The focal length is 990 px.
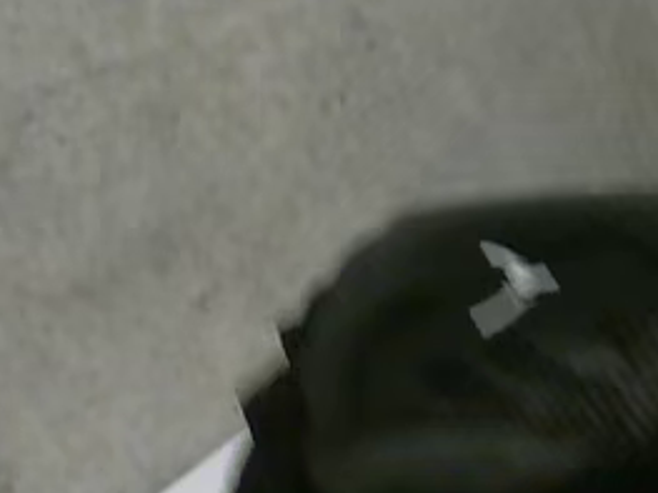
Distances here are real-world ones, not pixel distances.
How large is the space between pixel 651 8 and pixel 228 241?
2.913 ft

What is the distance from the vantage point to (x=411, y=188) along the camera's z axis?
996 mm

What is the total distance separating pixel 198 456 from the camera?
78.9 cm

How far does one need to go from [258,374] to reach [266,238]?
0.375 ft

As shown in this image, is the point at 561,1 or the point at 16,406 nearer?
the point at 16,406

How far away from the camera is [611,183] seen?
1273mm

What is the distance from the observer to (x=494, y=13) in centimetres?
113.2

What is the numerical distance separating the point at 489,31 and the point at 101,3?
0.499 metres

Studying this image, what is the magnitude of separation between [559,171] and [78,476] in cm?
69.5

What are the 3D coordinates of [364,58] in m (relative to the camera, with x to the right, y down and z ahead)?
(0.036, -0.186, 0.975)

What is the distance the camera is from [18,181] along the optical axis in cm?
72.0

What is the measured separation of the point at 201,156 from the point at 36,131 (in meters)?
0.138

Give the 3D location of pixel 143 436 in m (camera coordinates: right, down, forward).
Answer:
(-0.132, 0.138, 0.761)

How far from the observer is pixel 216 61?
0.848m

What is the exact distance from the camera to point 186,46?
0.831 metres

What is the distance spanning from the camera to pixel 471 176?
1.067 meters

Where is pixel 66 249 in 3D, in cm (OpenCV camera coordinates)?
(-18.2, 0.1, 73.8)

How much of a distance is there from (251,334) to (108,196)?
6.50 inches

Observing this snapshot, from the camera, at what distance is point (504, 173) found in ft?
3.635
